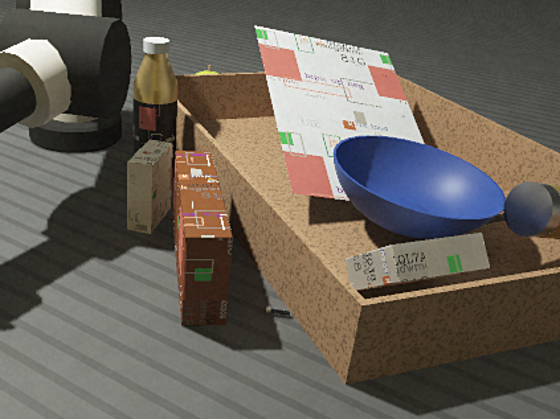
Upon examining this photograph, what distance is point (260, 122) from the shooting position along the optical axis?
1.03 metres

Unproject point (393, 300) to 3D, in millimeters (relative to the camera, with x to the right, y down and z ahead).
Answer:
(83, 67, 483)

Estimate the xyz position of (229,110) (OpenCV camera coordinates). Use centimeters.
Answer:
(-8.0, -15.7, 102.0)

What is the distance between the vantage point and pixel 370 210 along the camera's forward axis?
66.2cm

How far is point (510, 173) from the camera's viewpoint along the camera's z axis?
2.862ft

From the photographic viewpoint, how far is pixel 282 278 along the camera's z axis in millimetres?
591

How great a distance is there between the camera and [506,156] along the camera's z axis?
0.88 metres

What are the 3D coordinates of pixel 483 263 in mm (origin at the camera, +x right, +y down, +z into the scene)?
(176, 48, 584)

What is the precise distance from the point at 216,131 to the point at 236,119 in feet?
0.22

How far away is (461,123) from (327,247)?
36.5cm

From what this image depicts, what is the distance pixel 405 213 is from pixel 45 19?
39.5 centimetres

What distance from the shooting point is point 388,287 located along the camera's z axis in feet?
2.08

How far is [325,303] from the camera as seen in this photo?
0.52 metres

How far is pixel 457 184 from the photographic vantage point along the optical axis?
0.77 meters

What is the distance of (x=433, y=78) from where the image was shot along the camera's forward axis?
138.4cm

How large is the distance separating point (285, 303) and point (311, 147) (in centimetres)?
24.6
